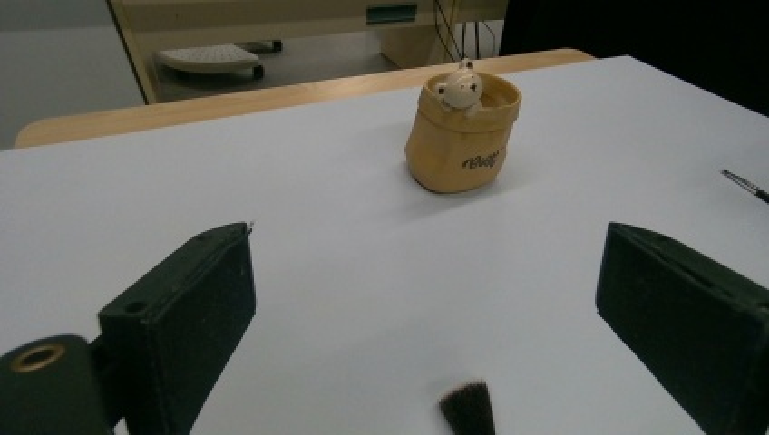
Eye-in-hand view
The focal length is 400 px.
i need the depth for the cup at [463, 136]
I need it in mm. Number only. 294
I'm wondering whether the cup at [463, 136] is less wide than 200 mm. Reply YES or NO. YES
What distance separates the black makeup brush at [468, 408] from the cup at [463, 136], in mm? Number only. 185
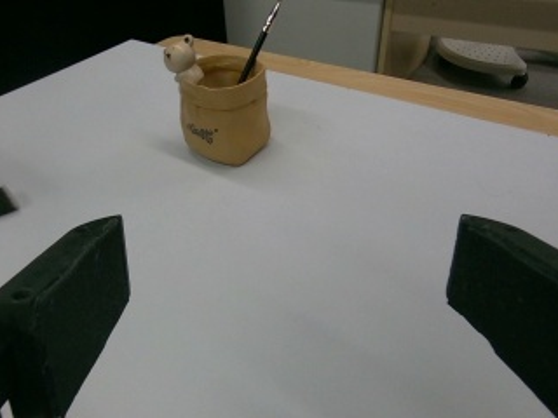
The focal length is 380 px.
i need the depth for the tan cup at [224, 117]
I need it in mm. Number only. 315
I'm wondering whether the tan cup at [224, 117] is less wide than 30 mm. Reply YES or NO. NO
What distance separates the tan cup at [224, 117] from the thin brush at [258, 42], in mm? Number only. 78
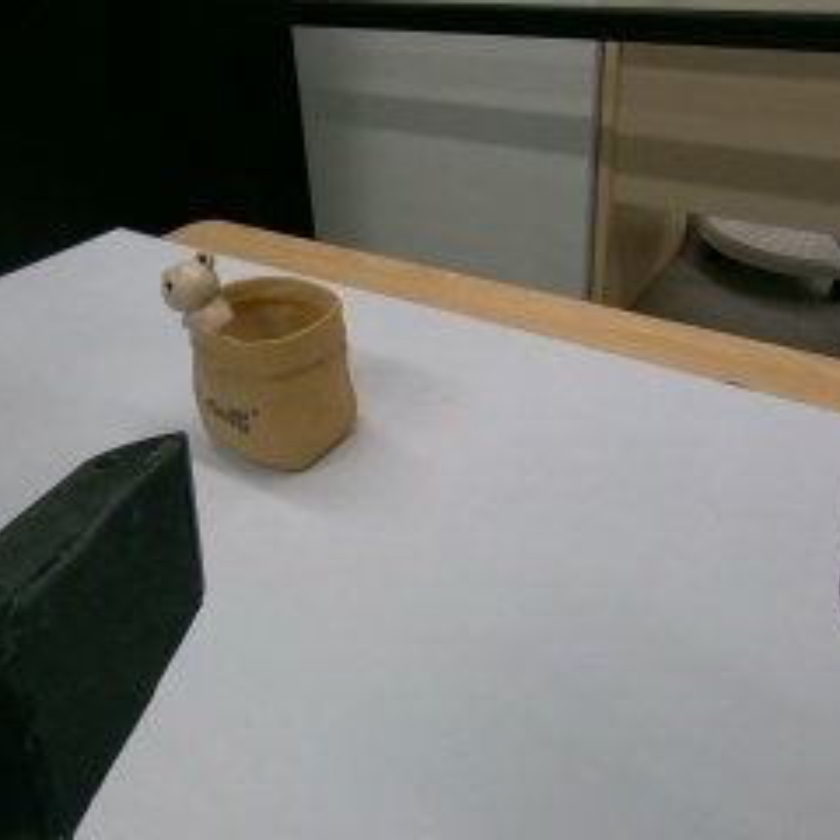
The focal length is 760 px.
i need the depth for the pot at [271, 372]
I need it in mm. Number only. 354
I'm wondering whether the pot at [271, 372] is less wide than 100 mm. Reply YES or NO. YES
